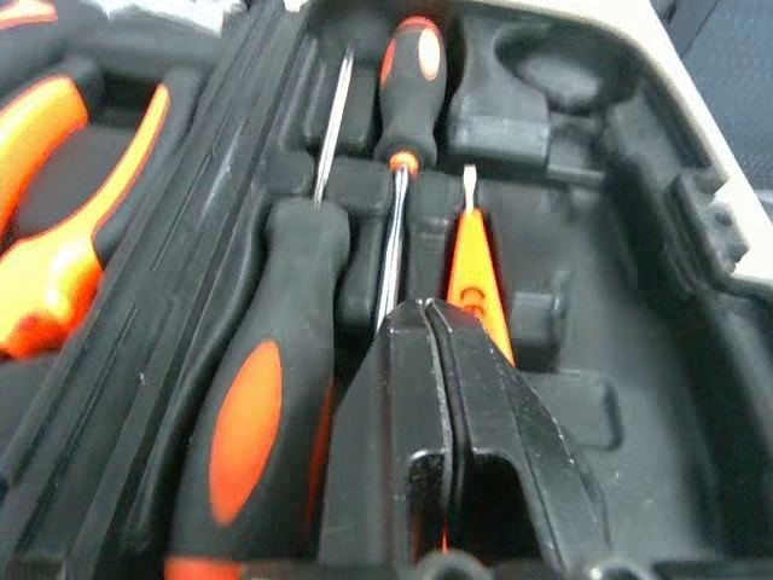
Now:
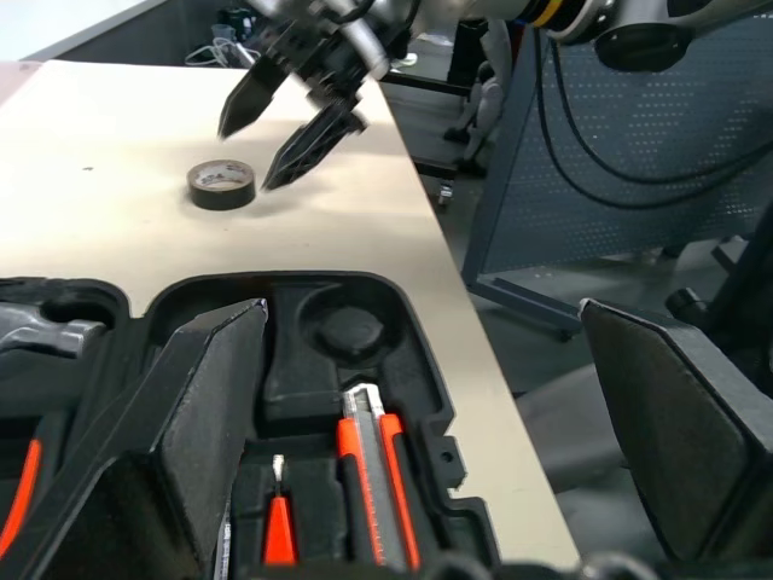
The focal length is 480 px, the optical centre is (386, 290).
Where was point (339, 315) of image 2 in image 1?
[545, 61]
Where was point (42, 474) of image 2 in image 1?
[168, 120]
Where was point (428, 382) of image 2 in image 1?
[678, 141]
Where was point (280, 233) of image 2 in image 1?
out of view
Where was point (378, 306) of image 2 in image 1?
[596, 59]
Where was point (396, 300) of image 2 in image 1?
[626, 52]
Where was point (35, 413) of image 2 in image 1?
[163, 70]
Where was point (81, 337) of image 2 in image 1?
[221, 16]
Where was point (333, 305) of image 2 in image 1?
[537, 49]
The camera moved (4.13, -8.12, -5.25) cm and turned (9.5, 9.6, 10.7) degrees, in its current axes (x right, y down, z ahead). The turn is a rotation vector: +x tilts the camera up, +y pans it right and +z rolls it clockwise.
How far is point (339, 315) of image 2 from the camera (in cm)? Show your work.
In image 1: (545, 61)
Lens distortion: small
With the camera's turn undone = (545, 61) rotated by (-9.5, -9.6, -10.7) degrees = (419, 142)
Shift in y = 142 − 315 = -173 px
Pixels from centre = 142 − 290 = -148 px
Depth = (focal length × move down − pixels from centre × move ahead) / shift = (480 × (-8.12) − (-148) × (-5.25)) / (-173) = (-3897.6 − 777) / (-173) = -4674.6 / (-173) = 27.0 cm
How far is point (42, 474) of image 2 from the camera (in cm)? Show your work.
In image 1: (168, 120)
Lens distortion: small
With the camera's turn undone = (168, 120) rotated by (-9.5, -9.6, -10.7) degrees = (50, 246)
Shift in y = 246 − 474 = -228 px
Pixels from centre = 246 − 290 = -44 px
Depth = (focal length × move down − pixels from centre × move ahead) / shift = (480 × (-8.12) − (-44) × (-5.25)) / (-228) = (-3897.6 − 231) / (-228) = -4128.6 / (-228) = 18.1 cm
